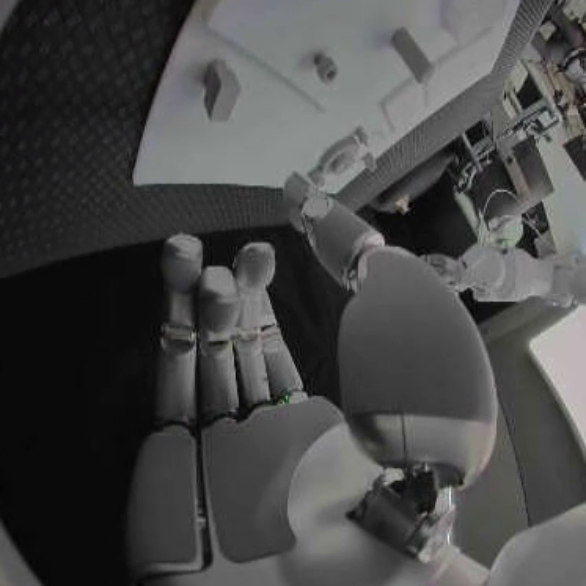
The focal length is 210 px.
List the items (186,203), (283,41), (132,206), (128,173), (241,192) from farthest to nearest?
(241,192) > (186,203) > (132,206) > (128,173) > (283,41)

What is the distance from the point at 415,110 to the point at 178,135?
0.32m

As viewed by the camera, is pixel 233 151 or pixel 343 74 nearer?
pixel 343 74

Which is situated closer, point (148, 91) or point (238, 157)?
point (148, 91)

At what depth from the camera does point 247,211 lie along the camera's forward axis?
300 millimetres

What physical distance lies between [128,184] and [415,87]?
1.039 feet

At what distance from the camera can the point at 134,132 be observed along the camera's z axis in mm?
102

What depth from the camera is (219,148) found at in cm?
15.7

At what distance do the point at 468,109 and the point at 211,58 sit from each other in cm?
57.5

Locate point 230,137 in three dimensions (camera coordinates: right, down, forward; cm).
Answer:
(-5.4, -10.3, 15.3)

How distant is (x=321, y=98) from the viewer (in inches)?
5.58

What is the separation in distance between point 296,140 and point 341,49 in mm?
105

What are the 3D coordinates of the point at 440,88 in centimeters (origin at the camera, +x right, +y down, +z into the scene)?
(21.4, -24.0, 20.2)

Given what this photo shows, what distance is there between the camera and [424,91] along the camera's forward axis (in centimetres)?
19.7

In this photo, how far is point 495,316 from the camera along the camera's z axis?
1.90m

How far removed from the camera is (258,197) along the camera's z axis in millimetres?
280

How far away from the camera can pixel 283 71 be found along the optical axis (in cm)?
10.5

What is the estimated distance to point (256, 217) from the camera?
34.1 cm

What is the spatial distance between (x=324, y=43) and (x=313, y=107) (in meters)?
0.07

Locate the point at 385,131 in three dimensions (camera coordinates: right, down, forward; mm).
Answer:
(144, -204, 273)

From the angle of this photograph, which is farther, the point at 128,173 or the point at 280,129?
the point at 280,129

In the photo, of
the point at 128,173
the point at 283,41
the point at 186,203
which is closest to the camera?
the point at 283,41

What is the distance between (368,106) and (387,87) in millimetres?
29
